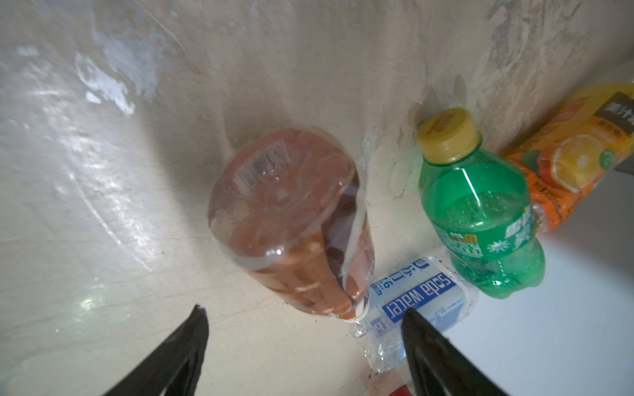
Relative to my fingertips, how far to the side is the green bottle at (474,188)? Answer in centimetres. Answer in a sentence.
The off-center distance of the green bottle at (474,188) from the gripper centerline is 10.6 cm to the right.
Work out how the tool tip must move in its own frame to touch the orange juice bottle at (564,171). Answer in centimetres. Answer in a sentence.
The gripper should go 20.1 cm to the right, 2.5 cm up and 9.5 cm forward.
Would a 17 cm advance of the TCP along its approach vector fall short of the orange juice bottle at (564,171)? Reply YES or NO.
NO
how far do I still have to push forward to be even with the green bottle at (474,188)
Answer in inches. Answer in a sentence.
For the fingertips to be even with the green bottle at (474,188), the arm must advance 2.3 in.
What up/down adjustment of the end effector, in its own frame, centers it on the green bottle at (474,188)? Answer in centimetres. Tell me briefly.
Move 2.8 cm up.
